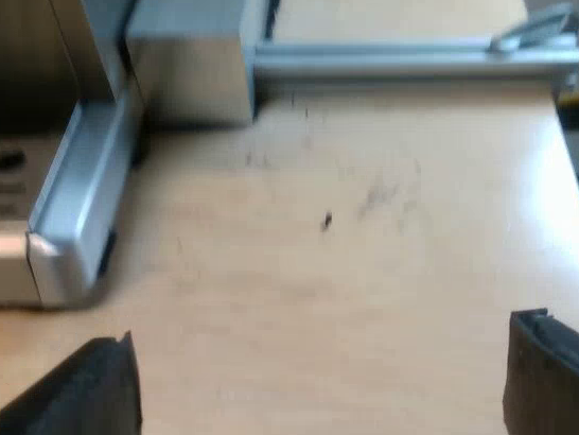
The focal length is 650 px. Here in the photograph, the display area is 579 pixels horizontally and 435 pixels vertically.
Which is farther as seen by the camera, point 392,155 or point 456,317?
point 392,155

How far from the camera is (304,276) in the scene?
0.39 meters

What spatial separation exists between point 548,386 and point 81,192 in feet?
1.09

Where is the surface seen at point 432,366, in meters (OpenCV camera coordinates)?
(0.077, 0.080, 0.346)

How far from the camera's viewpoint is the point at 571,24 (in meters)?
0.50

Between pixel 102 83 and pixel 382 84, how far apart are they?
0.682 ft

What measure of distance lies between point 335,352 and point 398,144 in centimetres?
17.6

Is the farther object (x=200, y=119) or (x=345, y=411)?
(x=200, y=119)

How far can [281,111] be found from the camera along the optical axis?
1.639 feet

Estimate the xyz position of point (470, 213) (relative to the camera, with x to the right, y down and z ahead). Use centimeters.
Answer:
(11.7, -0.2, 41.6)

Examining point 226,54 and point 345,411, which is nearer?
point 345,411

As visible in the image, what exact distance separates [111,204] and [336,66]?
0.20 metres

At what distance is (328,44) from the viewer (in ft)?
1.66

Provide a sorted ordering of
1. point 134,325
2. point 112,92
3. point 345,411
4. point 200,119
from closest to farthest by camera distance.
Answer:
point 345,411
point 134,325
point 112,92
point 200,119

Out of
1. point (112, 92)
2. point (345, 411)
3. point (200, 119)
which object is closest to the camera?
point (345, 411)

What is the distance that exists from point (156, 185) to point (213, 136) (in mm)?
61

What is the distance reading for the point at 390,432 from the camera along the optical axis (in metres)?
0.32

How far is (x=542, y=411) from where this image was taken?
0.309 feet

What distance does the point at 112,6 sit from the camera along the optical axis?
43.2 centimetres

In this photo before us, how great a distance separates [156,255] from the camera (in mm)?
413

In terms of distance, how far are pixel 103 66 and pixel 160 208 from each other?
0.10m

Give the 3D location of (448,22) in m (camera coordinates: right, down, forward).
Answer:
(0.137, -0.169, 0.563)

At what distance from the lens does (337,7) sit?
0.59m
